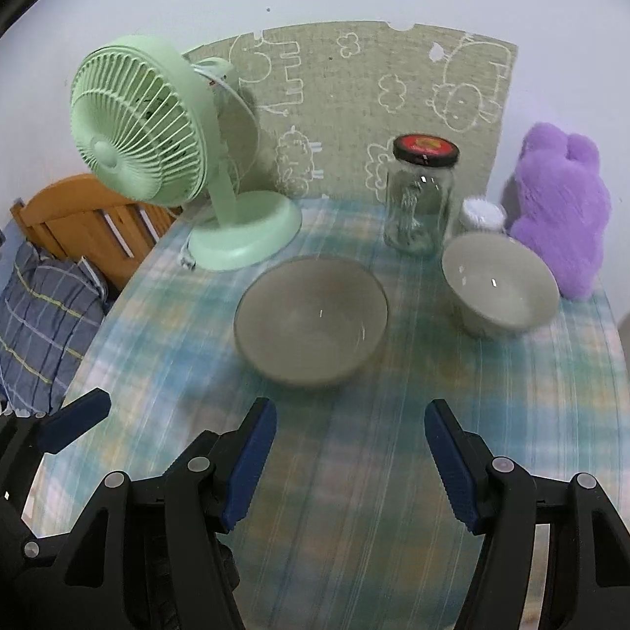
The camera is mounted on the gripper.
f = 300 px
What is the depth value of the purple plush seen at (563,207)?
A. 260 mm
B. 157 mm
A
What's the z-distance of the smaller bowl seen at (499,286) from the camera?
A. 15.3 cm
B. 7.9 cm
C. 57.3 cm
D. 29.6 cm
D
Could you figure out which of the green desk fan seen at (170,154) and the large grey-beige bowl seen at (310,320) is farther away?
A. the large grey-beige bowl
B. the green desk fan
A
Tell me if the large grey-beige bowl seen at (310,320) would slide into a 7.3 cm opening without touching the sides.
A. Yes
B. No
B
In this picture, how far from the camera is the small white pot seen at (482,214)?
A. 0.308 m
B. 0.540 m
A
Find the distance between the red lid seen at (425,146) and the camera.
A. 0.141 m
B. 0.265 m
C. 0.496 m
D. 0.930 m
B
